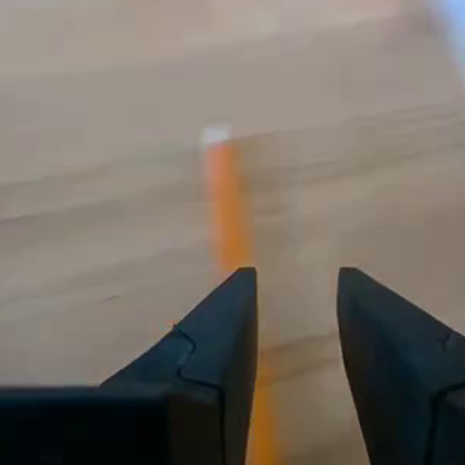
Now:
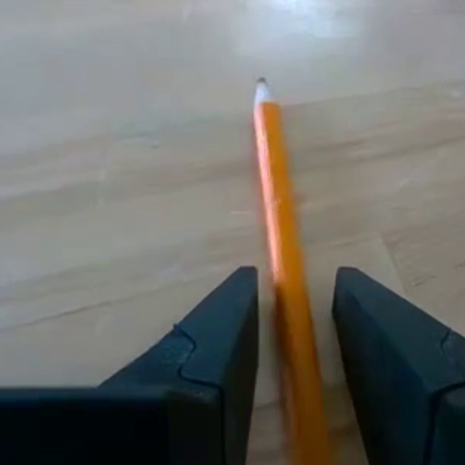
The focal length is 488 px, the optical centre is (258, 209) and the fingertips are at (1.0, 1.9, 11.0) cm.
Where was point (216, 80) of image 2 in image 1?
[207, 110]
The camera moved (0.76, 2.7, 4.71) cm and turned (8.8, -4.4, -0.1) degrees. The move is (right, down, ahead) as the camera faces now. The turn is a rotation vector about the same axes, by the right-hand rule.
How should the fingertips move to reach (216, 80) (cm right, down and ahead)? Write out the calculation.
Same point in image 1: (207, 110)
Lens distortion: small
Corrected for the turn = (207, 110) rotated by (-8.8, 4.4, 0.1) degrees = (245, 187)
Disparity in y = 187 - 80 = 107 px
Pixels from centre = 187 - 209 = -22 px
Depth = (focal length × move down - pixels from centre × move ahead) / disparity = (488 × 2.7 - (-22) × 4.71) / 107 = (1317.6 - (-103.62)) / 107 = 1421.22 / 107 = 13.3 cm
Right of the camera = (x - centre x) × depth / focal length = (216 - 258) × 13.3 / 488 = -1.1 cm
Down from the camera = (y - centre y) × depth / focal length = (80 - 209) × 13.3 / 488 = -3.5 cm
Offset = (right, down, depth) - fingertips = (-1.1, -3.5, 13.3) - (1.0, 1.9, 11.0) = (-2.1, -5.4, 2.3) cm
Between the fingers? no
